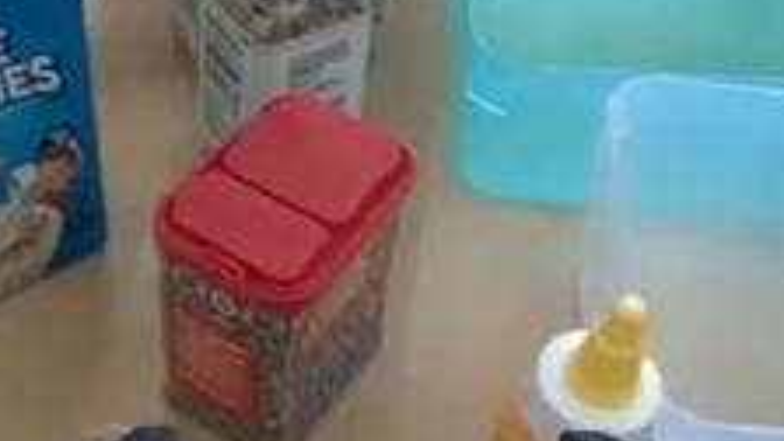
Operator: From the camera's point of view, which is nearer: the white-capped spice jar located at (285,19) or the yellow-capped bottle located at (593,379)?
(1) the white-capped spice jar
(2) the yellow-capped bottle
Robot: (2)
Operator: How long is the red-lidded jar located at (274,222) physically?
(1) 34.6 centimetres
(2) 10.0 centimetres
(3) 22.9 centimetres
(4) 15.1 centimetres
Robot: (2)
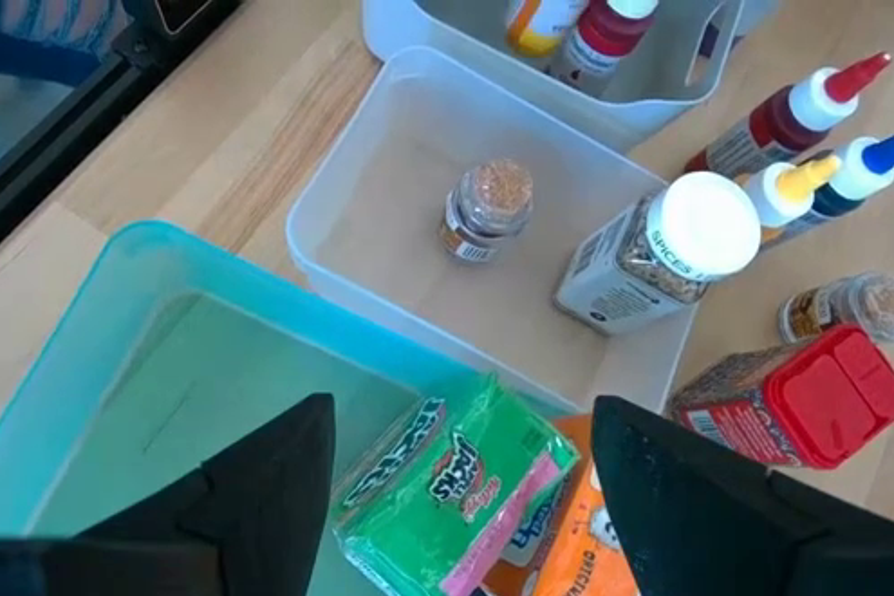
Operator: From the camera's point of view, which is nearer: the orange carton or the little jar located at (492,197)?
(1) the little jar
(2) the orange carton
Robot: (2)
Operator: How long is the white-capped jar located at (679,241) physically?
(1) 10.5 centimetres
(2) 5.0 centimetres
Robot: (1)
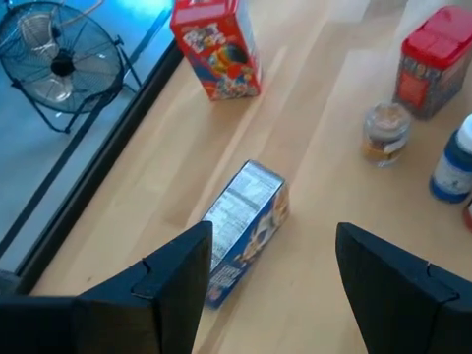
Operator: How long is the small jar physically?
(1) 6.4 centimetres
(2) 13.6 centimetres
Robot: (1)
